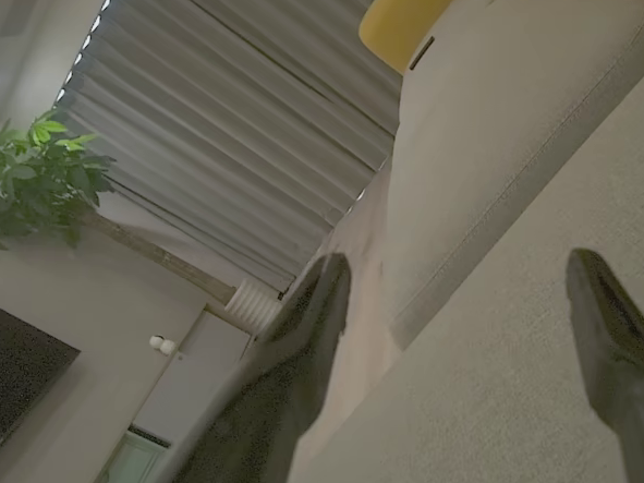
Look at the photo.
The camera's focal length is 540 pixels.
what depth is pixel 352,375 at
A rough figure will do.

Approximately 181 cm.

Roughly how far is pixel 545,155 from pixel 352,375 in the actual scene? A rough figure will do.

Approximately 135 cm.

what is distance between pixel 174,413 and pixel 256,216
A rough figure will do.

Approximately 186 cm.

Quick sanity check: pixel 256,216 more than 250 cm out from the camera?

Yes.

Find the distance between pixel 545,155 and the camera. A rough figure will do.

Approximately 58 cm.

